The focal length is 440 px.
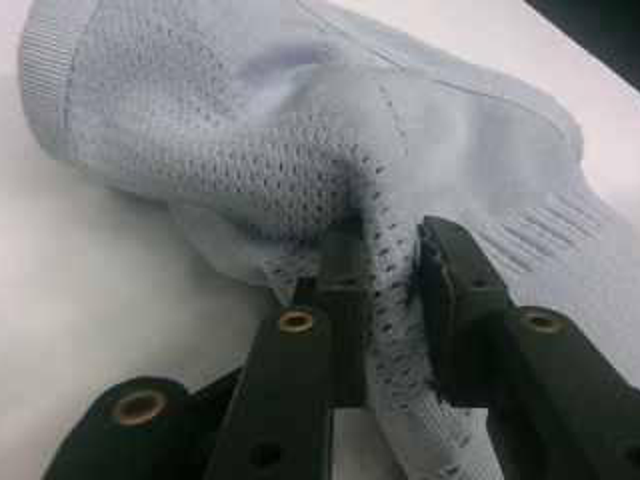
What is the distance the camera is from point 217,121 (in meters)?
0.113

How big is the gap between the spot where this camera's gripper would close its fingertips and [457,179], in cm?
3.7

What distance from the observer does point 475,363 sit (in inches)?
3.00

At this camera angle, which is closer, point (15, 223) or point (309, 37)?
point (309, 37)

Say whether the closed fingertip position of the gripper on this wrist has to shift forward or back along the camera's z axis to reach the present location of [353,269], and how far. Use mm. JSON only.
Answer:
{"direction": "back", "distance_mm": 28}

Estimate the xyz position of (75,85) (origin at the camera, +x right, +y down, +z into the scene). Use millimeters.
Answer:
(-59, -37, 108)

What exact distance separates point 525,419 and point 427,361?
0.124 ft

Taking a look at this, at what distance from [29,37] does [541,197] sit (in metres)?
0.145

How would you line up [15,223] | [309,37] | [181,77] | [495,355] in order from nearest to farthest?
[495,355] → [181,77] → [309,37] → [15,223]

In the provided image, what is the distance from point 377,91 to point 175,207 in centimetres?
6.8

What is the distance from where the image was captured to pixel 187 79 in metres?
0.113

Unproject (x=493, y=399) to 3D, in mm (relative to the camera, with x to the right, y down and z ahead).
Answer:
(29, 27, 71)

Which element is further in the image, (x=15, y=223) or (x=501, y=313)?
(x=15, y=223)

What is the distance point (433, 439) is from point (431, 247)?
41mm

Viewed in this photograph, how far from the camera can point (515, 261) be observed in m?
0.116

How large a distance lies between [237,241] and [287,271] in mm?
17

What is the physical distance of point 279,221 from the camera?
108mm

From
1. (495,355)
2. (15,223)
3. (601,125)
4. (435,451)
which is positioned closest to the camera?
(495,355)

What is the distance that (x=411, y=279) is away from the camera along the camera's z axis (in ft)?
0.319

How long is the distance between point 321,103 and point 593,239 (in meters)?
0.088

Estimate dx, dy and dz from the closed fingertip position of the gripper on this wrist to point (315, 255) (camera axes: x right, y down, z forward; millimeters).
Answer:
(-19, 2, 3)

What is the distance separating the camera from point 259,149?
10.2cm

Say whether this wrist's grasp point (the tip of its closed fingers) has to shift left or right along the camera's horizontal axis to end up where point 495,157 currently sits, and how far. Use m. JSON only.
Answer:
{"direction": "right", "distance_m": 0.039}

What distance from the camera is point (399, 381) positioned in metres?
0.093

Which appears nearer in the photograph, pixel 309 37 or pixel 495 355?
pixel 495 355

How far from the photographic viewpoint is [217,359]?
145mm

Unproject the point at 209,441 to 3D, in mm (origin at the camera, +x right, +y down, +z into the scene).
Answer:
(-16, 29, 64)
